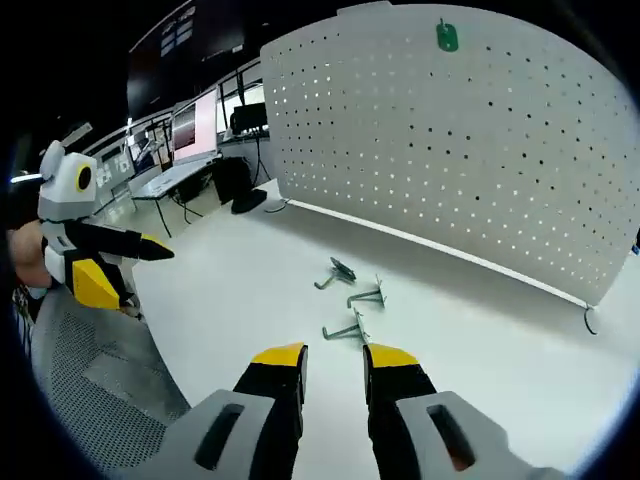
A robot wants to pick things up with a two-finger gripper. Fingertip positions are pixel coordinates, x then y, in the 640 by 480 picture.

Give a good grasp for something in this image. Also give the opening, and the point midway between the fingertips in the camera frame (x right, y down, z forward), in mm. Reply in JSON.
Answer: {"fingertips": [[333, 278], [352, 267]], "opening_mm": 32, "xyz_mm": [14, 36, 275]}

